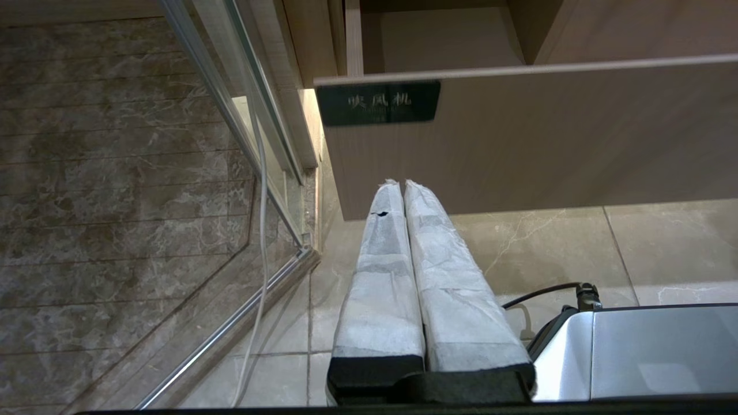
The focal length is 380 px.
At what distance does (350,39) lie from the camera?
40.0 centimetres

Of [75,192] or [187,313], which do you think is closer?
[187,313]

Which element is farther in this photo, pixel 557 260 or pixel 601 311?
pixel 557 260

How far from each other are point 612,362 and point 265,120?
0.494 m

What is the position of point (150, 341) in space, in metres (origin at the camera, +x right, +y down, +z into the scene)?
(-0.323, 0.188, 0.552)

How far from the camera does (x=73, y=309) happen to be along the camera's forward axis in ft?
1.879

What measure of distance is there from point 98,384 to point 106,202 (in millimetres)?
302

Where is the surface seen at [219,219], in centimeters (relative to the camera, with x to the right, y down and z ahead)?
(-25.5, 0.8, 64.3)

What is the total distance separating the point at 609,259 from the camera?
24.12 inches

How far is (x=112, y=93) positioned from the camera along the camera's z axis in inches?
30.03

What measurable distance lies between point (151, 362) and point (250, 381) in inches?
5.77

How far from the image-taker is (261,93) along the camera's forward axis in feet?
1.544

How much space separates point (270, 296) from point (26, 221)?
0.458 m

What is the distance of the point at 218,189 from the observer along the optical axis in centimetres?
67.0

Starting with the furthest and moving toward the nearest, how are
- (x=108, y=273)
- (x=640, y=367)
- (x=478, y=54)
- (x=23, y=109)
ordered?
(x=23, y=109), (x=108, y=273), (x=478, y=54), (x=640, y=367)

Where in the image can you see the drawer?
[548, 132]

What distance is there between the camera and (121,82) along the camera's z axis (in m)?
0.774

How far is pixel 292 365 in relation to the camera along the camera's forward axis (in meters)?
0.553
